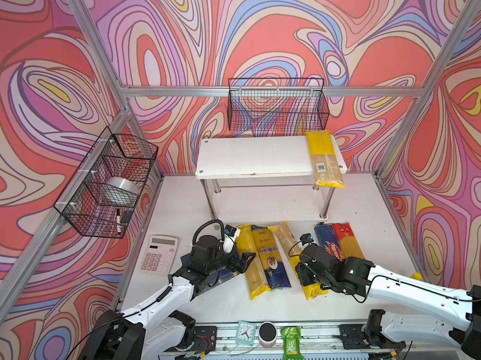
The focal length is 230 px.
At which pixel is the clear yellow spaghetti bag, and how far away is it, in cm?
(326, 169), 72.7 cm
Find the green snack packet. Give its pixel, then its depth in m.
(291, 335), 0.744 m
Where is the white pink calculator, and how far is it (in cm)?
(159, 259), 90.4 cm
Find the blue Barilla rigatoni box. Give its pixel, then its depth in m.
(226, 273), 0.821 m
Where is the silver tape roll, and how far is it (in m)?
(121, 182), 0.754 m
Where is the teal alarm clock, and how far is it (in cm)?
(245, 332), 74.2 cm
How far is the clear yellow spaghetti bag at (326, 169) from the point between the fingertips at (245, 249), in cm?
40.3
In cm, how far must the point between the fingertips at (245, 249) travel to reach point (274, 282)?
16.3
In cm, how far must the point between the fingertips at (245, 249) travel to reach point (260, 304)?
20.0
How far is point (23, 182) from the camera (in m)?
0.546
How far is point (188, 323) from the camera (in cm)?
64.0
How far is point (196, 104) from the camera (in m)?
0.983
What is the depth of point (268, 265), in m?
0.884
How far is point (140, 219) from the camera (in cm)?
108.7
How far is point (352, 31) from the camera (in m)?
0.802
